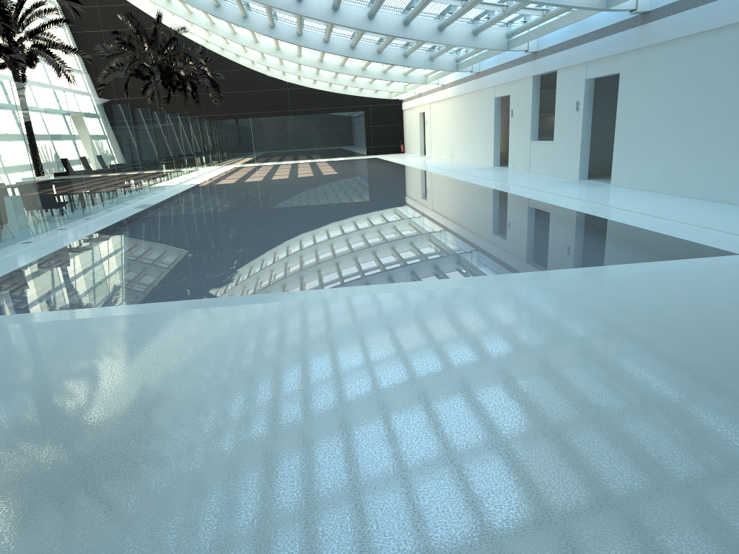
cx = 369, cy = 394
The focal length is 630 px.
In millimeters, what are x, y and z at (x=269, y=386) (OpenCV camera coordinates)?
(-617, -48, 3885)

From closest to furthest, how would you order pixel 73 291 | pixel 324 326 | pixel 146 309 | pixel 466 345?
pixel 466 345 → pixel 324 326 → pixel 146 309 → pixel 73 291

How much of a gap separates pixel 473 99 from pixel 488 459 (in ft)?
81.4

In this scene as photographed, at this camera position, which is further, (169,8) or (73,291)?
(169,8)

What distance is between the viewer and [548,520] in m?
2.41

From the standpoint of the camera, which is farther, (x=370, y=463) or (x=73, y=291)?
(x=73, y=291)

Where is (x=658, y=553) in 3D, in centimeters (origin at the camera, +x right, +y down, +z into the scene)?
(100, 55, 219)

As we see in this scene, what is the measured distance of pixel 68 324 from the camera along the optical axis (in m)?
5.55

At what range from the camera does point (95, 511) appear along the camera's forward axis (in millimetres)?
2662

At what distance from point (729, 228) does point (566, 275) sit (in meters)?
3.36

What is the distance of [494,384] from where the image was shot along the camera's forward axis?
370 centimetres

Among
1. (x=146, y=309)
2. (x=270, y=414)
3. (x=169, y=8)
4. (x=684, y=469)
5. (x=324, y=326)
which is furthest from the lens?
(x=169, y=8)

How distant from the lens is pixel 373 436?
3155 mm

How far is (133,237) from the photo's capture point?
11.0m

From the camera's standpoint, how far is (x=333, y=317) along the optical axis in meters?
5.27

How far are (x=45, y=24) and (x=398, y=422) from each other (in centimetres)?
2463

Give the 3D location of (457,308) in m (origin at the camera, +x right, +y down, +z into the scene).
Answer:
(0.74, -0.72, 5.29)

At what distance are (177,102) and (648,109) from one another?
34.3 meters

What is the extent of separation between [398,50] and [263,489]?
929 inches

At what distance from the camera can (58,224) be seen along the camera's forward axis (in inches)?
506

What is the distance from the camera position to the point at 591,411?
3.28 metres

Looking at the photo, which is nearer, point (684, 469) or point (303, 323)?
point (684, 469)

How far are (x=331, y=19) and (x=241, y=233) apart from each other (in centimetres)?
945
